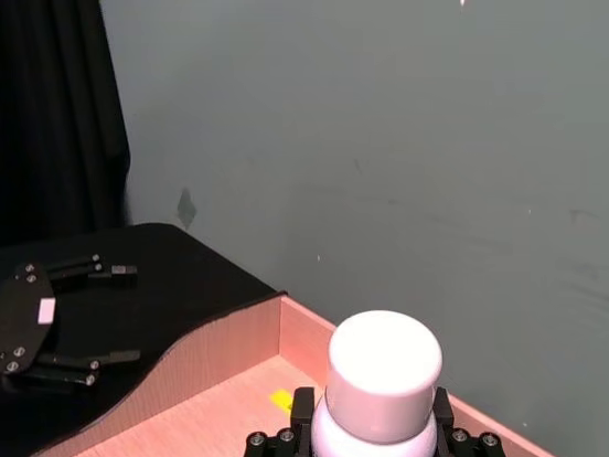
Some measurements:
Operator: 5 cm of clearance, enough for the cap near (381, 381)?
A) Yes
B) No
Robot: A
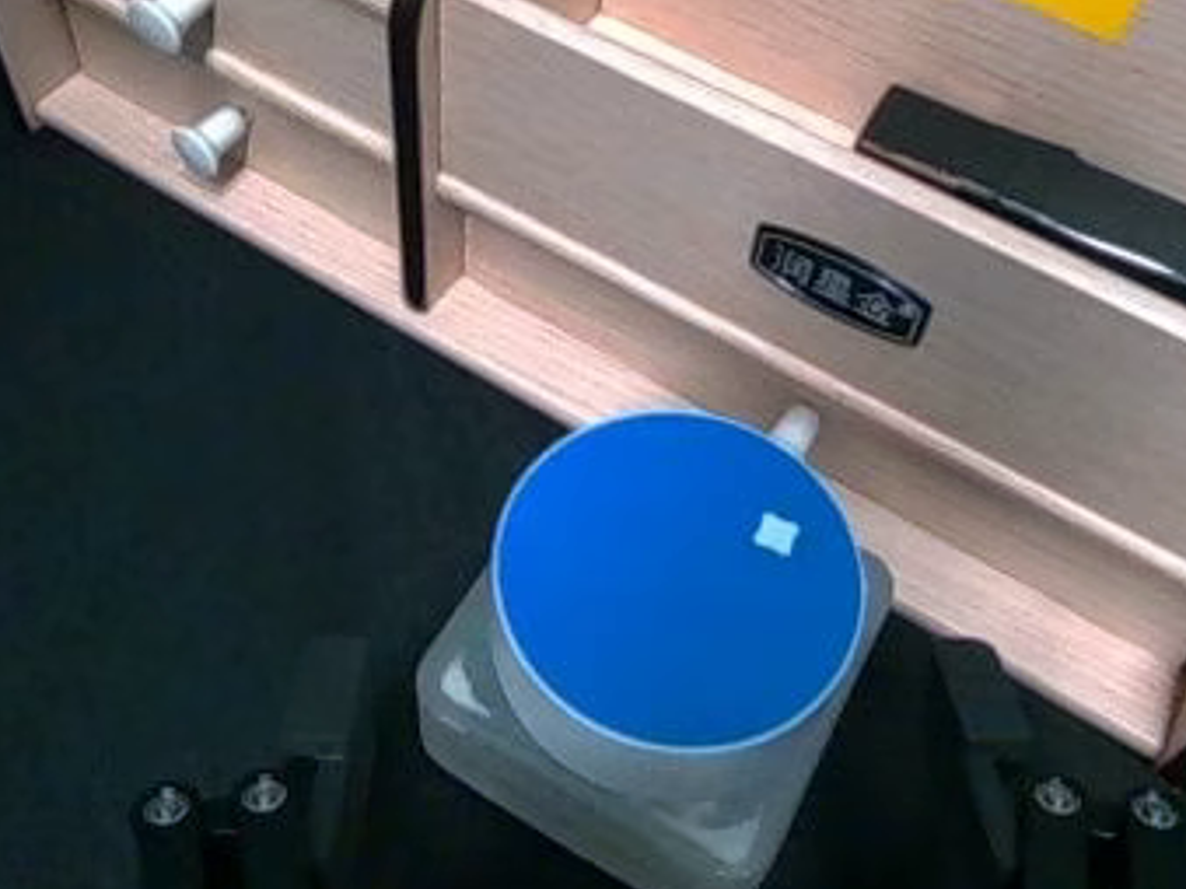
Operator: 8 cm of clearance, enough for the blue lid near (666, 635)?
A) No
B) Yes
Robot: B
